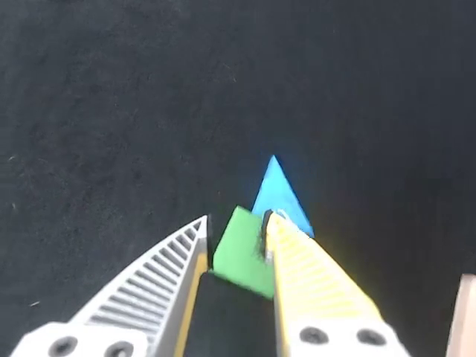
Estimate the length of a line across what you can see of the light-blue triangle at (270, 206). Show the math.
Actual size: about 2.4 cm
Endpoints: (256, 214), (295, 194)
Apparent size = sqrt((295 - 256)^2 + (214 - 194)^2) = 44 px
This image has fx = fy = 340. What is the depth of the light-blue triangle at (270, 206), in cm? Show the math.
Depth = focal length * actual size / apparent size = 340 * 2.4 / 44 = 18.5 cm
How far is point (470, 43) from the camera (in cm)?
21.8
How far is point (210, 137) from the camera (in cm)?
19.1
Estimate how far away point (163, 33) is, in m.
0.204
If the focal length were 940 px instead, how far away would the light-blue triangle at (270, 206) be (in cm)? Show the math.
Depth = focal length * actual size / apparent size = 940 * 2.4 / 44 = 51.3 cm
